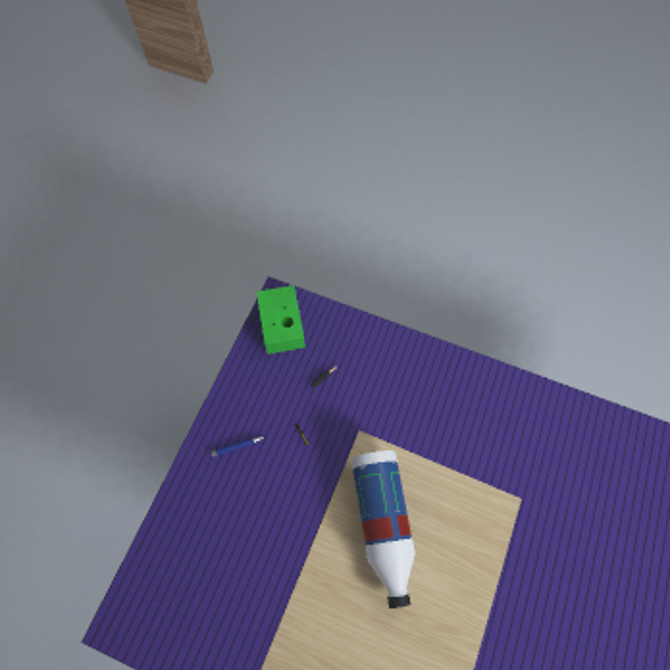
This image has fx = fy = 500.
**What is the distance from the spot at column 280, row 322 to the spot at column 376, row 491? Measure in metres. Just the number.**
0.306

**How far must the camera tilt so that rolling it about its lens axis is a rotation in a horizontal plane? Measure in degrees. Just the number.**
23

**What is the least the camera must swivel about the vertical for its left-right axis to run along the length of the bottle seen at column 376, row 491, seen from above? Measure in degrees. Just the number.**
81

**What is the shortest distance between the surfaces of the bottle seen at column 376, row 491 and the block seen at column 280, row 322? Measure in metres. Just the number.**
0.206

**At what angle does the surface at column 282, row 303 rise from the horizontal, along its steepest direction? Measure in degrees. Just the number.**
0

